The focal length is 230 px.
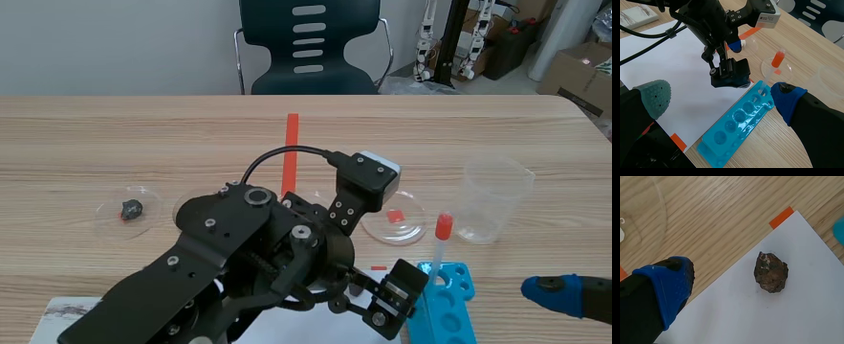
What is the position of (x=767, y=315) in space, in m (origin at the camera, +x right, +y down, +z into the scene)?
(0.025, 0.039, 0.158)

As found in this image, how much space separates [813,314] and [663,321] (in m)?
0.10

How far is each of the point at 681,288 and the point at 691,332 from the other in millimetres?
68

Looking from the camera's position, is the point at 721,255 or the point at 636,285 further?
the point at 721,255

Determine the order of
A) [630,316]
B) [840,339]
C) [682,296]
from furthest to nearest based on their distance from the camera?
1. [840,339]
2. [682,296]
3. [630,316]

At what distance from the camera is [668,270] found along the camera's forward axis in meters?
0.10

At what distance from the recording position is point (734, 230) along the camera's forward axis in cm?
16.2

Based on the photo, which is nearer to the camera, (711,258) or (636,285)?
(636,285)

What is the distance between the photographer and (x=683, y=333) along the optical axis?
0.16 metres

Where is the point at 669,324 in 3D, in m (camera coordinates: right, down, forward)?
(-0.026, 0.027, 0.100)

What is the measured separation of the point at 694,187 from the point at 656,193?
0.087 feet

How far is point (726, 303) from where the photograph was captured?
0.526 ft

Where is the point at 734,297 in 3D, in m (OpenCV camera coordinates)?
(0.002, 0.026, 0.160)

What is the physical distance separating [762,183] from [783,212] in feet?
0.08

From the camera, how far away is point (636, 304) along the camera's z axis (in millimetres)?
80

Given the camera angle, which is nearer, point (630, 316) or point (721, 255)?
point (630, 316)

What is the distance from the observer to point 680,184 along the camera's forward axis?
0.547ft

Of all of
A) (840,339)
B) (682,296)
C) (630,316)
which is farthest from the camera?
(840,339)

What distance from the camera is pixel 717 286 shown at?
0.16 metres

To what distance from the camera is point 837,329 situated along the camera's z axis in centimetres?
15.3

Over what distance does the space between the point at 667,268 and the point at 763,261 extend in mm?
63

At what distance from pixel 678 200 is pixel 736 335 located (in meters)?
0.10

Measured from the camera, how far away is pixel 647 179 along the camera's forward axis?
6.64 inches
